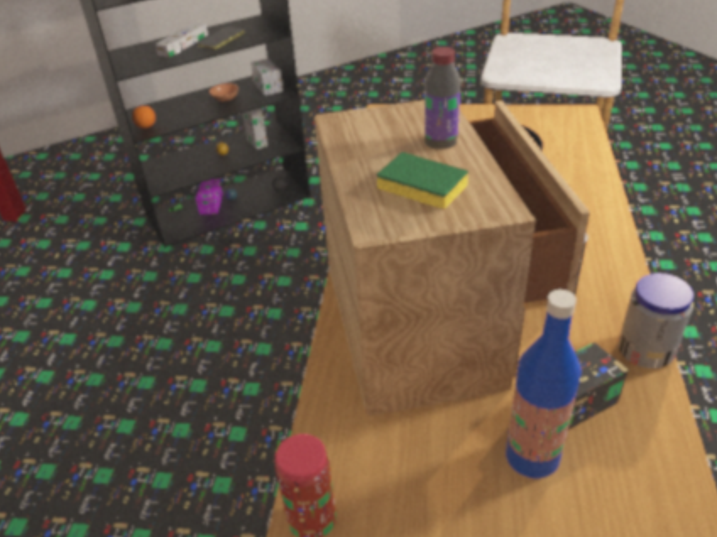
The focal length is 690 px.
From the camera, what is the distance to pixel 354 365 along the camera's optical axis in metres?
1.121

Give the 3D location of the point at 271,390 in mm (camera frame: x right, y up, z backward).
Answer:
(-238, -337, -1894)

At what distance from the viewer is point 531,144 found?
1.037 metres

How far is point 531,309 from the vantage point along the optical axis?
3.974 feet

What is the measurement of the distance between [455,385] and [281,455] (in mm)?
328

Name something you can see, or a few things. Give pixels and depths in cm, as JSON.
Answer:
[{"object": "sponge", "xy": [421, 179], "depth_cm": 91.1}, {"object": "jar", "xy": [306, 487], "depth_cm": 81.3}, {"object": "bottle", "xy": [545, 394], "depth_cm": 84.0}]

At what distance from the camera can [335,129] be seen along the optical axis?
1082mm

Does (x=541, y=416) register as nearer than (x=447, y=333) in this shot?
Yes

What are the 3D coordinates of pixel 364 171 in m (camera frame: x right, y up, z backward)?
(0.009, 0.138, -0.981)

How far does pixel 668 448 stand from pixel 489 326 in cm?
30.9

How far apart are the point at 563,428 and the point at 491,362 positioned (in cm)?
16.4

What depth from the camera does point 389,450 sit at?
0.999 meters

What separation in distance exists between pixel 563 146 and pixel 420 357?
86.7 centimetres

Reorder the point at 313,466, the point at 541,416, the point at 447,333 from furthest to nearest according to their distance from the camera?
the point at 447,333 → the point at 541,416 → the point at 313,466

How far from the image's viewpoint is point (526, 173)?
3.410 ft

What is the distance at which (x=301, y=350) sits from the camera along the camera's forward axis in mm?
2007

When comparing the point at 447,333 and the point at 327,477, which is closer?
the point at 327,477

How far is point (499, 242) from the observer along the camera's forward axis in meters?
0.880
